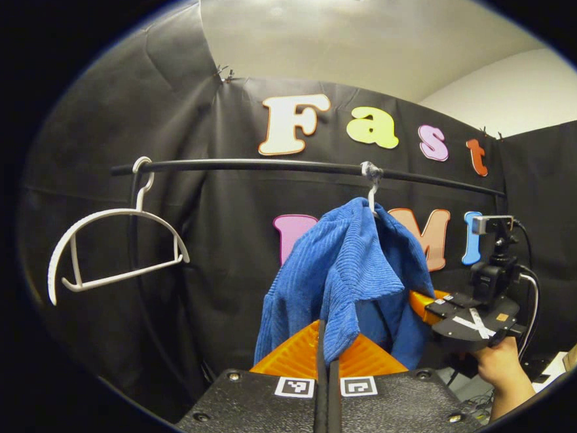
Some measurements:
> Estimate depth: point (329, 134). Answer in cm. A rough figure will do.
71 centimeters
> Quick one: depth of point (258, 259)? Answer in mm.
668 millimeters
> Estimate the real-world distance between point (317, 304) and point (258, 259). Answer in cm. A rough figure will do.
52 centimeters
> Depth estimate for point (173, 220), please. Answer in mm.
531 millimeters
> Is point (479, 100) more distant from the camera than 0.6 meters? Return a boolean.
true
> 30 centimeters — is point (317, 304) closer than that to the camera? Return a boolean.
true
